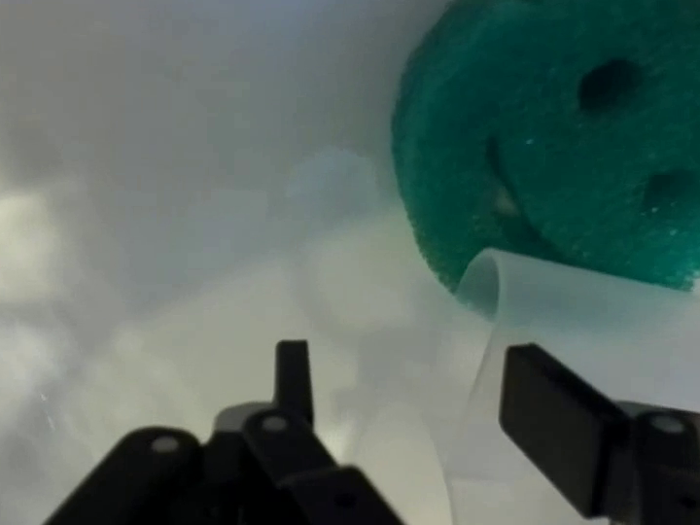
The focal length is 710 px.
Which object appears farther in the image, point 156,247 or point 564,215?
point 156,247

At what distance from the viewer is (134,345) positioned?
230mm

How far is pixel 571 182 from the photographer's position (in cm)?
18.3

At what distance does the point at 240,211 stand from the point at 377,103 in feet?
0.17

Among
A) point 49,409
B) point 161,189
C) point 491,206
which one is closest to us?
point 491,206

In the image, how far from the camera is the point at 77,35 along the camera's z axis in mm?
189

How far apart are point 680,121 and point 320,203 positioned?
9.6 cm

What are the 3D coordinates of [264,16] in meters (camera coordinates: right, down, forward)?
(-0.023, -0.065, 0.191)

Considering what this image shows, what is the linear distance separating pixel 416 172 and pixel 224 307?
0.272 ft

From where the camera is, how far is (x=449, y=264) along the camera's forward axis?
0.19 m

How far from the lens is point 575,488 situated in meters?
0.14

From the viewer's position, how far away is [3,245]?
0.21 meters

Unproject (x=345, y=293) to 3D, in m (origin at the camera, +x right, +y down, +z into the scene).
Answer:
(-0.002, 0.010, 0.230)

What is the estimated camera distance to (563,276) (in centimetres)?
18.7

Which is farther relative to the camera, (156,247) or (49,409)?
(49,409)

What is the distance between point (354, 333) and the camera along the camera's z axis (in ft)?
0.78

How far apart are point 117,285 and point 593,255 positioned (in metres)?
0.14
